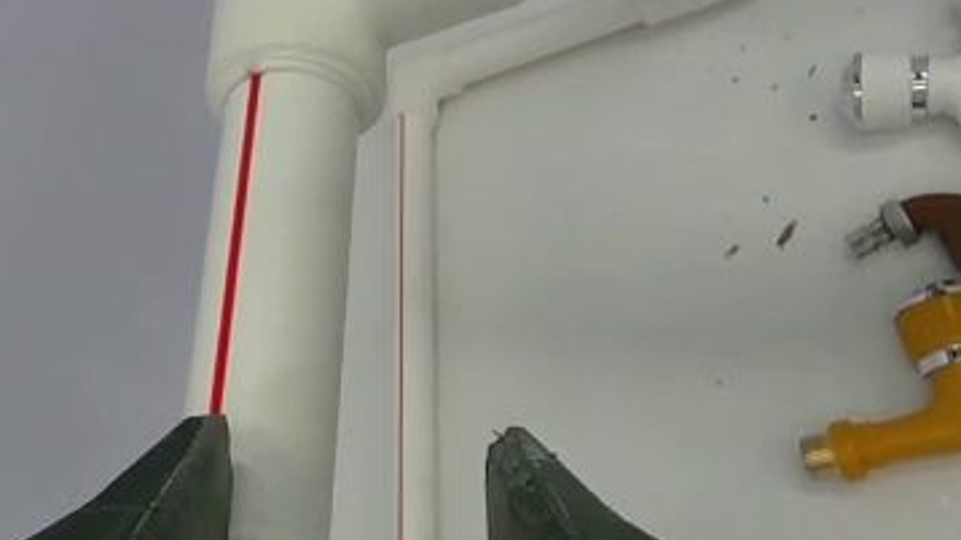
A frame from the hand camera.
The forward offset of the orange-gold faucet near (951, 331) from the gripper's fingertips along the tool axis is 20.3 cm.
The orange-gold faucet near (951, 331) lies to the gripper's right.
